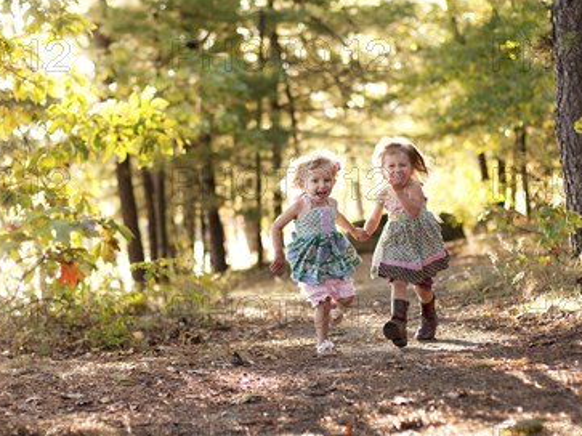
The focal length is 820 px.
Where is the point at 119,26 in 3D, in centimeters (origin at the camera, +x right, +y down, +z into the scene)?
(-322, -361, 1572)

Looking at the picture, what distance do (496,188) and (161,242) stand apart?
30.8 feet

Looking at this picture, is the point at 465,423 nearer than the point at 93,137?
Yes

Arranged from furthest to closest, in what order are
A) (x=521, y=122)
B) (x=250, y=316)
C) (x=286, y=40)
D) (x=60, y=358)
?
1. (x=286, y=40)
2. (x=521, y=122)
3. (x=250, y=316)
4. (x=60, y=358)

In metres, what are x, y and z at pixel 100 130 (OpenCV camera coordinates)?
(-1.81, -0.83, 7.91)

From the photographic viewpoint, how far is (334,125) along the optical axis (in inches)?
891

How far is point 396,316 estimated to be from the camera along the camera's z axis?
6.72 meters

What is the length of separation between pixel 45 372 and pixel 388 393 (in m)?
2.87

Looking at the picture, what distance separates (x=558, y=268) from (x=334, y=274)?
2823mm

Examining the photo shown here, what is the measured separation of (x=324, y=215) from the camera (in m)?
6.99

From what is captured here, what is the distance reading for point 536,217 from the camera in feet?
27.5

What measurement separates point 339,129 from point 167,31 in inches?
307

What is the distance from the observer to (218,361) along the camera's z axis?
22.1 feet

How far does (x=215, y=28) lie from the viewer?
1945cm

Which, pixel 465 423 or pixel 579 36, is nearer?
pixel 465 423

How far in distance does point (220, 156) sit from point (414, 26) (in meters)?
6.93

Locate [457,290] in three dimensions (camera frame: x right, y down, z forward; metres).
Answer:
(2.07, 0.91, 10.12)

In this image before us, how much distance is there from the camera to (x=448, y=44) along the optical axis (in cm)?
1764

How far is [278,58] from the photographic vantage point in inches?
831

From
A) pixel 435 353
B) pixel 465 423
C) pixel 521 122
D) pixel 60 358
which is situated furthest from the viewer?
pixel 521 122

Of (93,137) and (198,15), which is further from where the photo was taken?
(198,15)

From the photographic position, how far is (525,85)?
52.0ft

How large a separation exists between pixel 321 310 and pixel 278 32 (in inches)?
653
